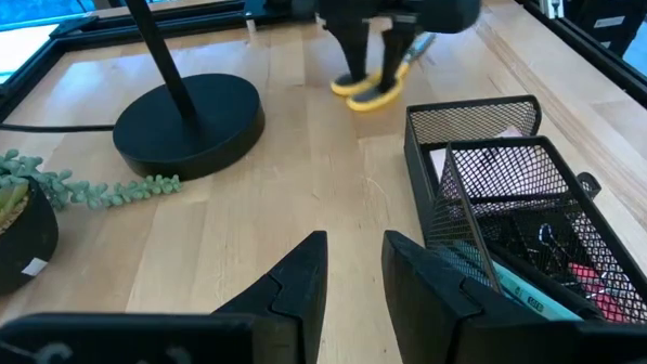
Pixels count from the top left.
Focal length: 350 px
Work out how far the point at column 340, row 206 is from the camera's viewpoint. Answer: 29.4 cm
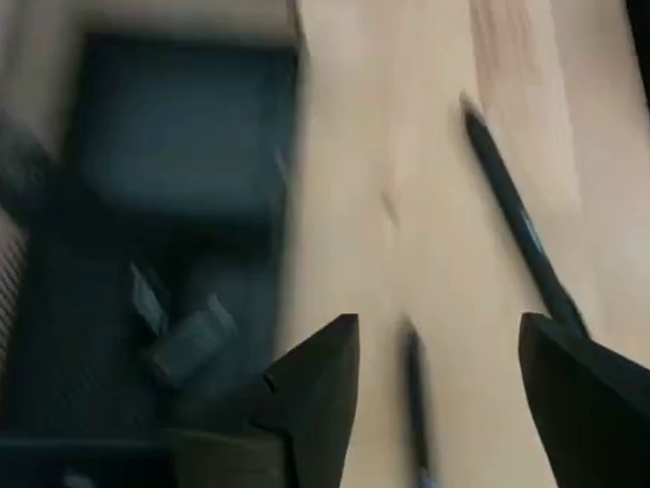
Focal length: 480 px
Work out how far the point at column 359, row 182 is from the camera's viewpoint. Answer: 22.2 cm
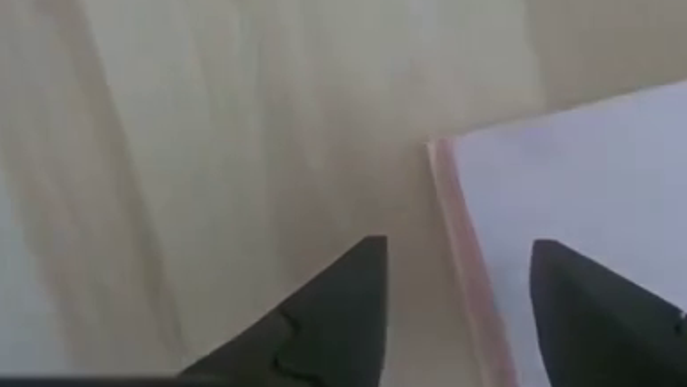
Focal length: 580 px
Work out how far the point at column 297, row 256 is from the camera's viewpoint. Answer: 13.4 cm
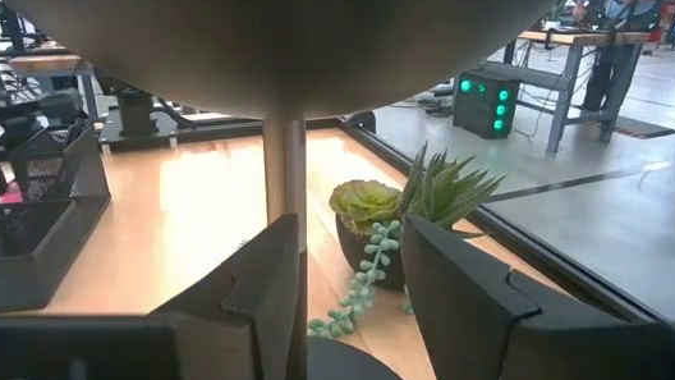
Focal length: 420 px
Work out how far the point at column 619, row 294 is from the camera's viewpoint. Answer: 37.8 cm
